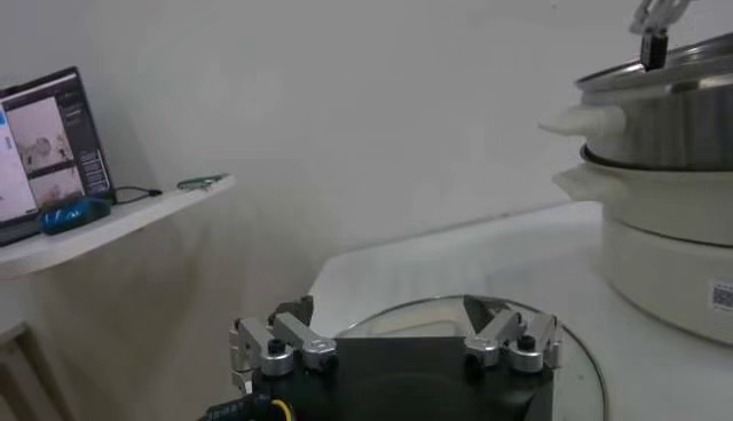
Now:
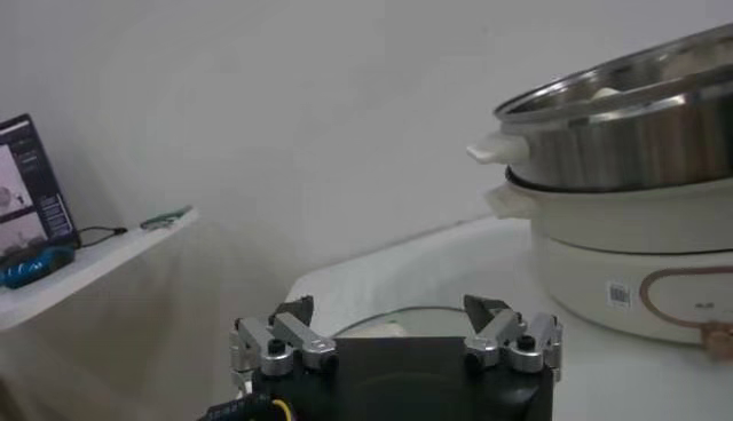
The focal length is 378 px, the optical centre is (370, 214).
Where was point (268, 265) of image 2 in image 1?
[299, 242]
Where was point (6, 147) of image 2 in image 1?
[52, 98]
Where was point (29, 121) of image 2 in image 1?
[76, 74]
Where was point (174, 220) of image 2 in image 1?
[212, 183]
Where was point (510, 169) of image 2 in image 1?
[587, 149]
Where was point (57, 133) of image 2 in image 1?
[102, 90]
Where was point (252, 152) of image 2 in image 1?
[293, 123]
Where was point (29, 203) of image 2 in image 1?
[70, 156]
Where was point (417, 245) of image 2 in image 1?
[458, 234]
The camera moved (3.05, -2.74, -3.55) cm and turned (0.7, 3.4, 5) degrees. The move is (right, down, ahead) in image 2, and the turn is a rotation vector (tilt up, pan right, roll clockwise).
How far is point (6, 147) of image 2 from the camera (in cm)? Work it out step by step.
Same point in image 1: (52, 98)
Lens distortion: small
Corrected for the turn = (52, 98) rotated by (-0.7, -3.4, -5) degrees = (3, 127)
Shift in y = 127 - 147 = -20 px
Pixels from centre = 127 - 214 = -87 px
Depth = (focal length * move down - pixels from centre * move ahead) / shift = (378 * (-2.74) - (-87) * (-3.55)) / (-20) = (-1035.72 - 308.85) / (-20) = -1344.57 / (-20) = 67.2 cm
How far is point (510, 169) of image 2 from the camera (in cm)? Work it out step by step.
Same point in image 1: (587, 149)
Lens distortion: small
Corrected for the turn = (587, 149) rotated by (-0.7, -3.4, -5) degrees = (552, 139)
Shift in x = 552 - 510 = 42 px
Pixels from centre = 552 - 370 = 182 px
Depth = (focal length * move right - pixels from centre * move ahead) / shift = (378 * 3.05 - 182 * (-3.55)) / 42 = (1152.9 - (-646.1)) / 42 = 1799 / 42 = 42.8 cm
